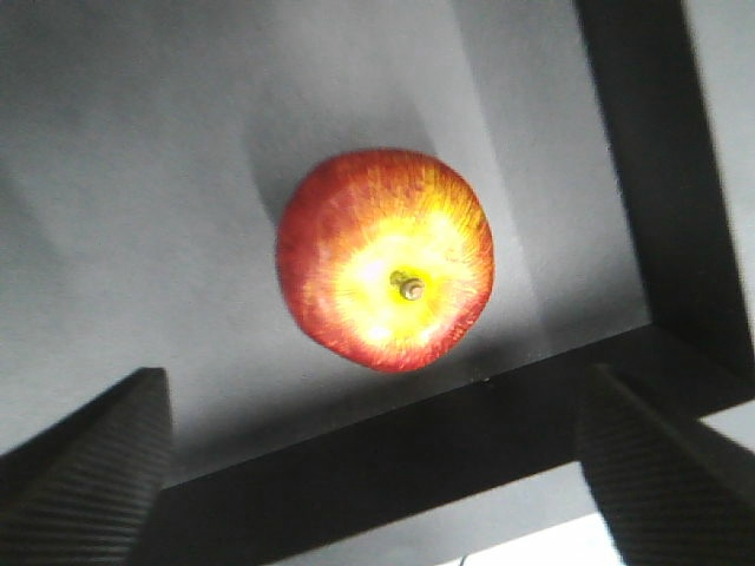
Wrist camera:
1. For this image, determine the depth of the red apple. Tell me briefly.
16.9 centimetres, roughly.
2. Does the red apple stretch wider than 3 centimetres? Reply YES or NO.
YES
